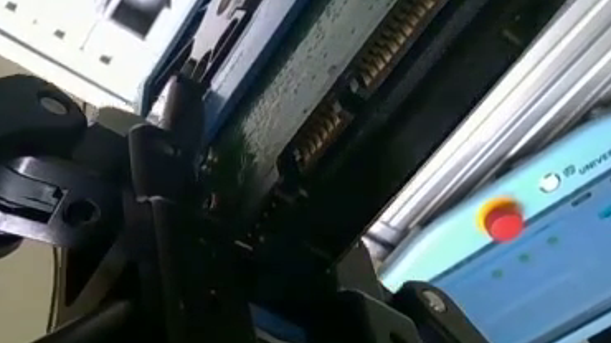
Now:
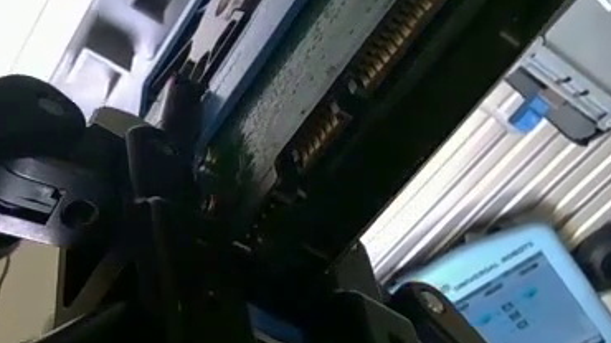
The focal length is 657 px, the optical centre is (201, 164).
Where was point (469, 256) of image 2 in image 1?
[597, 133]
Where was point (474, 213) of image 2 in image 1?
[601, 87]
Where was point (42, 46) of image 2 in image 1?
out of view
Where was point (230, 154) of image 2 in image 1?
moved
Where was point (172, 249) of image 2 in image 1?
on the gripper
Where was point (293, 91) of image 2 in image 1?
moved
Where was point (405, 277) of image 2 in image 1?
[521, 162]
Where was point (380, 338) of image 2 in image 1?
on the gripper
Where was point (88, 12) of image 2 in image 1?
out of view
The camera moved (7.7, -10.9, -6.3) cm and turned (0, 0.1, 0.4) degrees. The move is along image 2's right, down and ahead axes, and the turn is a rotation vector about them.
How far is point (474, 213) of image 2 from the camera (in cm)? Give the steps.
In image 1: (601, 87)
Lens distortion: small
With the camera's turn undone = (601, 87) rotated by (0, -0.1, -0.4) degrees = (599, 84)
Disparity in y = 84 − 213 = -129 px
Pixels from centre = 84 − 164 = -80 px
Depth = (focal length × move down − pixels from centre × move ahead) ÷ disparity = (657 × (-10.9) − (-80) × (-6.3)) ÷ (-129) = (-7161.3 − 504) ÷ (-129) = -7665.3 ÷ (-129) = 59.4 cm
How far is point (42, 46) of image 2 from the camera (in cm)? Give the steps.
In image 1: out of view, so can't triangulate
Estimated depth ≈ 51.0 cm
